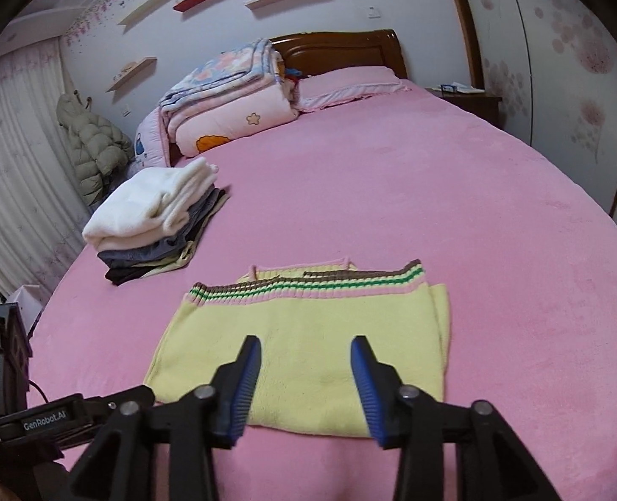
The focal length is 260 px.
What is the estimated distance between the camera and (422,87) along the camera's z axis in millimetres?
1427

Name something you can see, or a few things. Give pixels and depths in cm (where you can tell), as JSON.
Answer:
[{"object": "puffy jacket", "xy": [92, 148]}, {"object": "wooden headboard", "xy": [339, 51]}, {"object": "pillow", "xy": [347, 84], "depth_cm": 119.6}, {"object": "curtain", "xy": [8, 173]}, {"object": "pink bedspread", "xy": [452, 219], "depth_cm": 34.9}, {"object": "yellow sweater", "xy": [304, 343]}]

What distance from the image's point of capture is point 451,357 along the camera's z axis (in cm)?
20.2

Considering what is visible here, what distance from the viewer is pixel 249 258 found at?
418 millimetres

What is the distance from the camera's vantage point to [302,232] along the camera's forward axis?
16.92 inches

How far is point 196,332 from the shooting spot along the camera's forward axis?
300 mm

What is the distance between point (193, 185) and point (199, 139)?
0.812 metres

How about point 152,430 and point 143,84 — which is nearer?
point 152,430

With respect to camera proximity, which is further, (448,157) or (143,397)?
(448,157)

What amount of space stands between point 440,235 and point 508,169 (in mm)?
296

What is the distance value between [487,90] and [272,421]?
2175 millimetres

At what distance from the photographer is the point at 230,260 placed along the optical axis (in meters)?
0.430

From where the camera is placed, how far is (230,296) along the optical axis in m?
0.334

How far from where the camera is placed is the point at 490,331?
0.204 meters

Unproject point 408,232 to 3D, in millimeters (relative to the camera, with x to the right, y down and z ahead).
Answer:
(145, -29, 358)

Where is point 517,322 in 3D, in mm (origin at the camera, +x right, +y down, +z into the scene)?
(220, 69, 198)

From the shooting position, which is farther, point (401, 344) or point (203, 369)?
point (203, 369)

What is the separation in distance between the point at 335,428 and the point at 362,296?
143 mm
